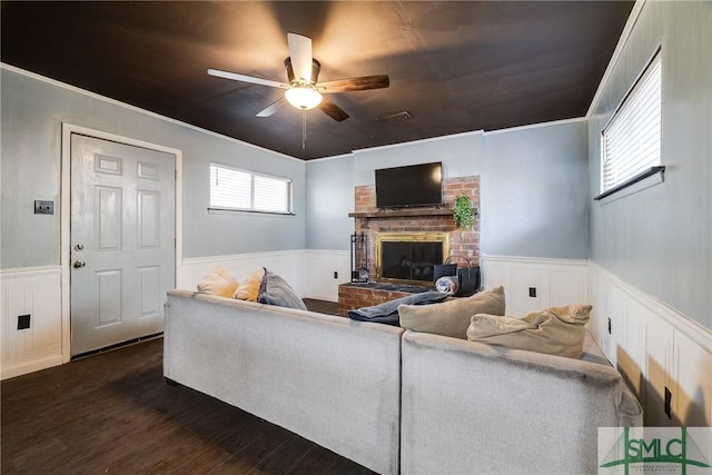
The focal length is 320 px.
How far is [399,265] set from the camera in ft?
14.8

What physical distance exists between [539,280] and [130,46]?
14.6ft

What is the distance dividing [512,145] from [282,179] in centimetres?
339

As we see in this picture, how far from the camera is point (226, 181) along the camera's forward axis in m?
4.29

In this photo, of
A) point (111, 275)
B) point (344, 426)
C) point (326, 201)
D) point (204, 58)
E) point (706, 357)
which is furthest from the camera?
point (326, 201)

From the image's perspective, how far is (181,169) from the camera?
3676 millimetres

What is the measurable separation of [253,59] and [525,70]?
83.2 inches

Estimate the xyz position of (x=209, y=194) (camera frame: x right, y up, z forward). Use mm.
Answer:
(-1862, 552, 4023)

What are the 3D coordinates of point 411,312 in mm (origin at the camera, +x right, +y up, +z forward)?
(253, -342, 1450)

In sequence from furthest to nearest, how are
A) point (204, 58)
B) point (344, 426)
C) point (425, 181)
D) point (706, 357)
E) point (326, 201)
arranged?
point (326, 201)
point (425, 181)
point (204, 58)
point (344, 426)
point (706, 357)

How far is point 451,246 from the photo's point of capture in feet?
13.5

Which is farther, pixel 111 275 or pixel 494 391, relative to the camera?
pixel 111 275

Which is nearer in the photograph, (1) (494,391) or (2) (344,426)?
(1) (494,391)

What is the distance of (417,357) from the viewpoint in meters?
1.34

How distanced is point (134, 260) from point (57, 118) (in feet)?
4.61

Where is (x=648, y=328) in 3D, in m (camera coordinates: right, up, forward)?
(1.48, -0.46, 1.60)

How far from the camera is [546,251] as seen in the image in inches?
148

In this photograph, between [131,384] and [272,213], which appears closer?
[131,384]

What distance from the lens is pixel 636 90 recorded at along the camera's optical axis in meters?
1.86

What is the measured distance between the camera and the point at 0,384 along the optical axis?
2.37m

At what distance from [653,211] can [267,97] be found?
2.92 m

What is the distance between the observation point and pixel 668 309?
1.36 metres

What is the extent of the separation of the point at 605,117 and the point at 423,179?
2.03m
